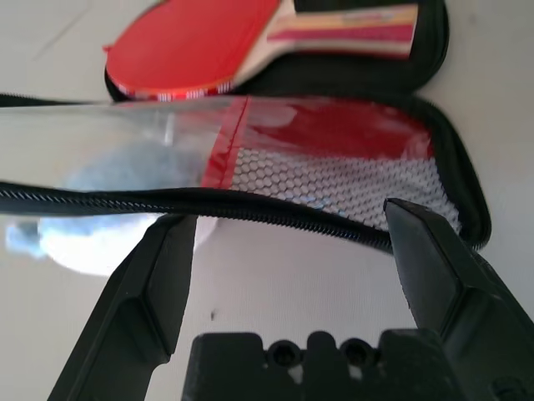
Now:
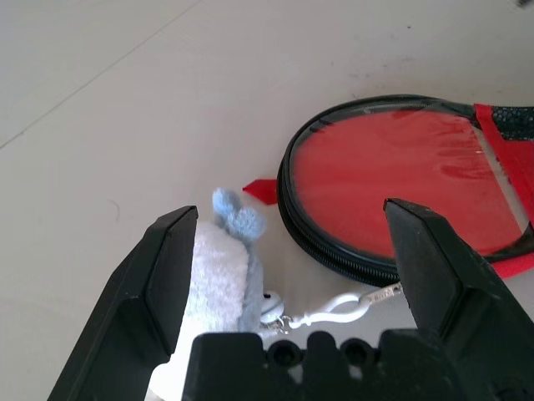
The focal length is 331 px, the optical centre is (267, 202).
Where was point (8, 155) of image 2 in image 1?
[68, 31]
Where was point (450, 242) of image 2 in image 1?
on the gripper
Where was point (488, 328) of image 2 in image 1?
on the gripper
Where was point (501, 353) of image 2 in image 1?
on the gripper
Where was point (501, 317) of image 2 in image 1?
on the gripper
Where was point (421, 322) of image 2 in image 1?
on the gripper
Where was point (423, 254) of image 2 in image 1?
on the gripper
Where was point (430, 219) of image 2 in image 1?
on the gripper
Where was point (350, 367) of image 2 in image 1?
on the gripper
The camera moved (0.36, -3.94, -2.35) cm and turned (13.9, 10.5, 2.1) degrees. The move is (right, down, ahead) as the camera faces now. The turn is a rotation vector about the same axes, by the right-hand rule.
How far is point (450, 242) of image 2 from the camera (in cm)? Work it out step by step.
In image 1: it moves with the camera, so can't triangulate
Depth ~ 8.7 cm
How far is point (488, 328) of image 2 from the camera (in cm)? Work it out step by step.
In image 1: it moves with the camera, so can't triangulate
Depth ~ 7.1 cm
